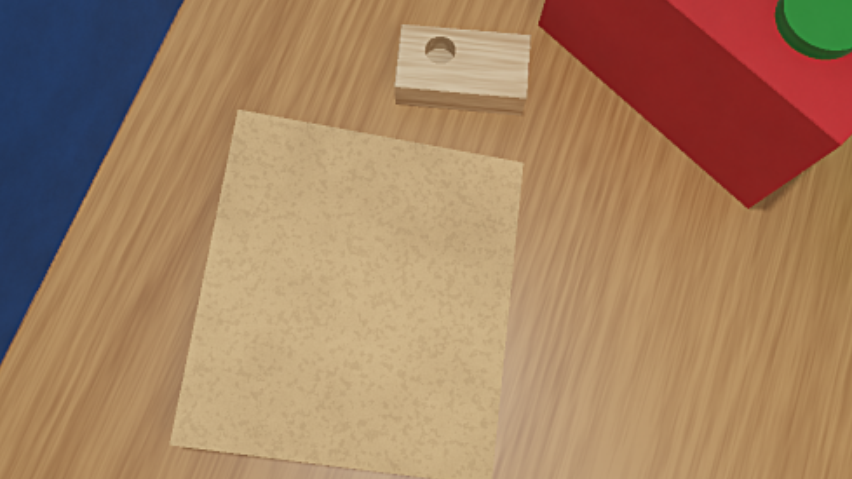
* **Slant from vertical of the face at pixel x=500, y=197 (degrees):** 81
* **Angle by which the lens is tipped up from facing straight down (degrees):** 16
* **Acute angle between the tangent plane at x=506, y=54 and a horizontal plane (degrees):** 0
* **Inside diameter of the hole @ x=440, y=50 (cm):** 1.5
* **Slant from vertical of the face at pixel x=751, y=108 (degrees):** 0
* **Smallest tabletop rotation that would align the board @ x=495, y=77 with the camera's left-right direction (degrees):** 5
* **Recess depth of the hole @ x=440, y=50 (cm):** 1.1
